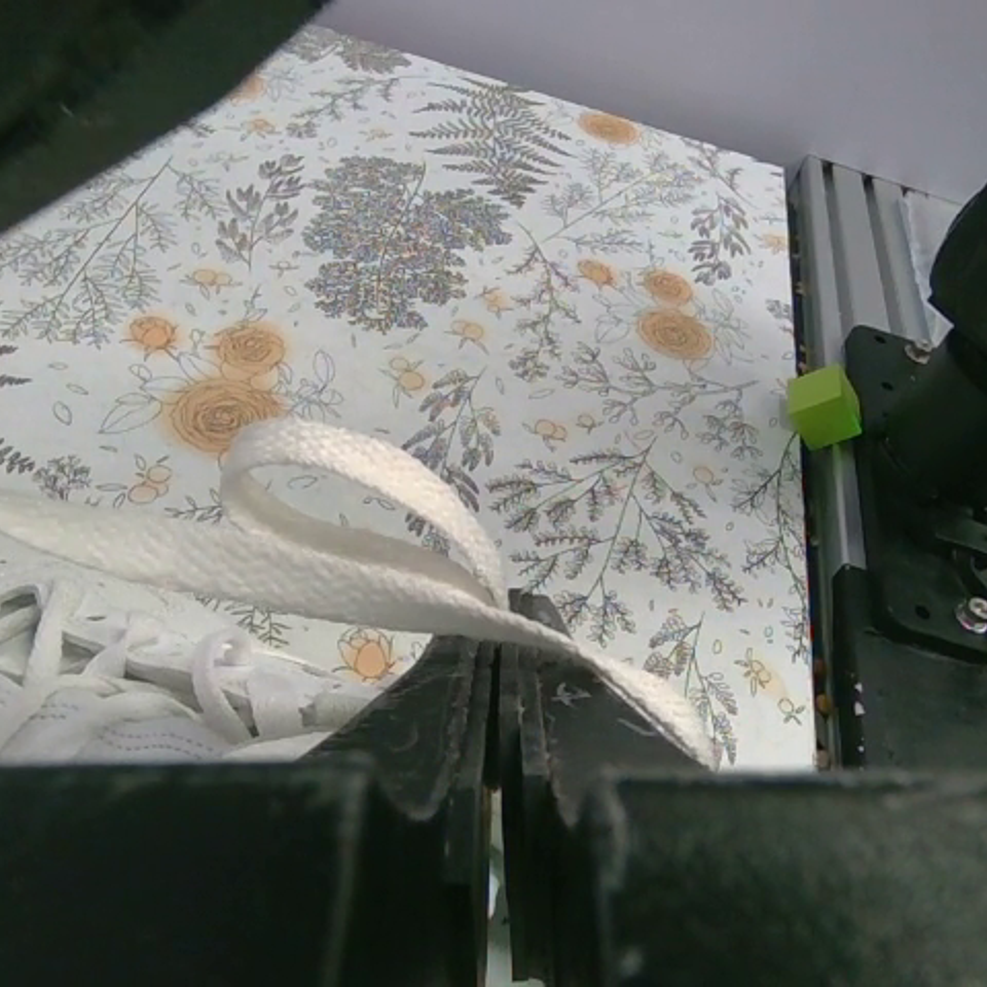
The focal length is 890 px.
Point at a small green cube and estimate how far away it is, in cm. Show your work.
Pixel: (817, 395)
Edges: (810, 372), (836, 443)
Size in pixels = √((836 - 810)² + (443 - 372)²) = 76 px
Real size ≈ 3.6 cm
Distance from the camera = focal length · real size / size in pixels = 890 · 3.6 / 76 = 42.2 cm
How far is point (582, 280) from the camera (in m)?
0.456
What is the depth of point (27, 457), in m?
0.306
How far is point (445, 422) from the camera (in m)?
0.363
